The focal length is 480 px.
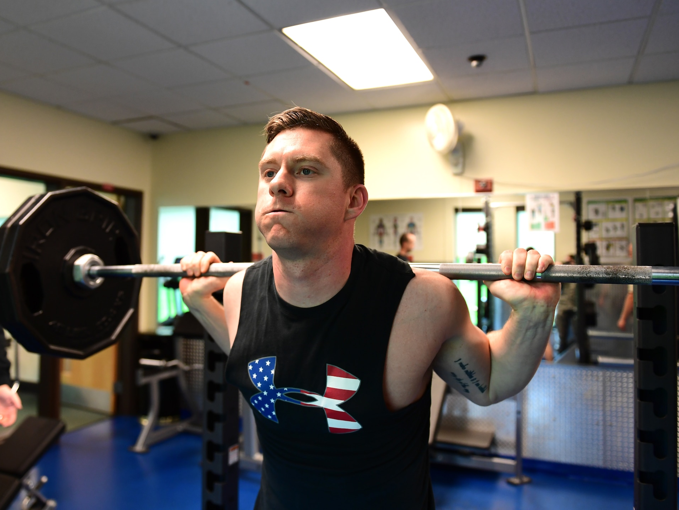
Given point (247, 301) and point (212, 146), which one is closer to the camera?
point (247, 301)

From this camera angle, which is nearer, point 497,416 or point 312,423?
point 312,423

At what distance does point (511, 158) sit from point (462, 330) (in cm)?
279

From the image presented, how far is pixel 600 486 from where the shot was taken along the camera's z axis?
3.09 meters

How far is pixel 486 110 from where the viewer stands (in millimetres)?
3571

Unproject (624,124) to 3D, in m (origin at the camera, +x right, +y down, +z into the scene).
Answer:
(1.90, -0.87, 3.24)

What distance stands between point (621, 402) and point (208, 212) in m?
3.63

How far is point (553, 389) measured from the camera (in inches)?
129

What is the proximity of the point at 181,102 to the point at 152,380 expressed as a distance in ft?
7.24

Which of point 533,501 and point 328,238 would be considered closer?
point 328,238

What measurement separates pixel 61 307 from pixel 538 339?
50.1 inches

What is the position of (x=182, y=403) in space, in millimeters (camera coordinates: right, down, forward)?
(-1462, 1378, 4508)

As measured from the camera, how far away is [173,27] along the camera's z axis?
8.31 feet

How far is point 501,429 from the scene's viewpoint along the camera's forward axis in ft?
11.4

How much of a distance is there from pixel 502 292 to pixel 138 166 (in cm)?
443

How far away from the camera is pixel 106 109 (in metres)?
3.90

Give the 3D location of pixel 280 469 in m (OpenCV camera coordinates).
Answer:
(-0.13, 0.48, 1.08)

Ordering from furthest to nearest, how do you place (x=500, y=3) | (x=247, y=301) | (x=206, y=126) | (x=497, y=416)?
(x=206, y=126) → (x=497, y=416) → (x=500, y=3) → (x=247, y=301)

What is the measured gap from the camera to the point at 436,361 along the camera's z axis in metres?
1.09

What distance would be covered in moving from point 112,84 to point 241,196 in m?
1.39

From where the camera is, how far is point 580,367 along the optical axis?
3229mm

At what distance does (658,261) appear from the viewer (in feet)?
3.49

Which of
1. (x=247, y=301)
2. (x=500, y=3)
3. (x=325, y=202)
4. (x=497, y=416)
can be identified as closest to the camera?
(x=325, y=202)
